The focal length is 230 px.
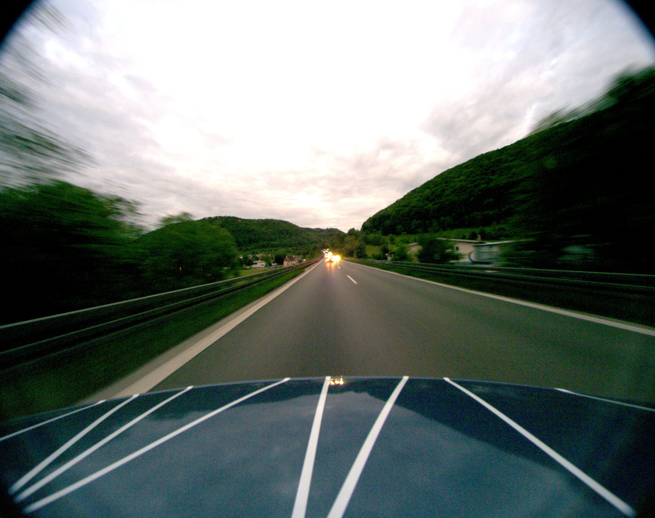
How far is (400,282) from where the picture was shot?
47.2 ft

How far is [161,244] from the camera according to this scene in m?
19.5

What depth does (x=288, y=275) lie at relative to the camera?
1833cm

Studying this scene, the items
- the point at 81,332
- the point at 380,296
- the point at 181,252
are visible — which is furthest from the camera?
the point at 181,252

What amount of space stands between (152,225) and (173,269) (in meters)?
4.46

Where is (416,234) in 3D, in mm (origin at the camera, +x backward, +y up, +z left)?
(-24301, 2881, -9247)

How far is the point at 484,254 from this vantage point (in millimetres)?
38687

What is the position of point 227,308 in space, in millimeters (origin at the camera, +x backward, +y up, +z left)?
(-7553, -1537, 3329)

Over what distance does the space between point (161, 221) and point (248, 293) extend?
14647 millimetres

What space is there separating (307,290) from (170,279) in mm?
13148

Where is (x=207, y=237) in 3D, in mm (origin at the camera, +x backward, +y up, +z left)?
(-22202, 2347, 11706)

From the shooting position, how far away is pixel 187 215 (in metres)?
20.4

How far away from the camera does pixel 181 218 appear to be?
20423 mm

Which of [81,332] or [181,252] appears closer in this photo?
[81,332]

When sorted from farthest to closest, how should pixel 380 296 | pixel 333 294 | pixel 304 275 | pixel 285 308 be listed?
pixel 304 275
pixel 333 294
pixel 380 296
pixel 285 308

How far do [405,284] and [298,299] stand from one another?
686cm

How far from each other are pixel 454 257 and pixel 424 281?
31.0ft

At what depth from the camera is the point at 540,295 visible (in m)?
7.20

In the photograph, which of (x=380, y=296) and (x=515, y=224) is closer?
(x=380, y=296)

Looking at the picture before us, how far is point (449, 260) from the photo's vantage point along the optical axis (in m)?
24.6

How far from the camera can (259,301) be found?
951 centimetres

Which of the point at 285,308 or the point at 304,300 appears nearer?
the point at 285,308

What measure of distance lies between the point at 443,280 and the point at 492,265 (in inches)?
1001
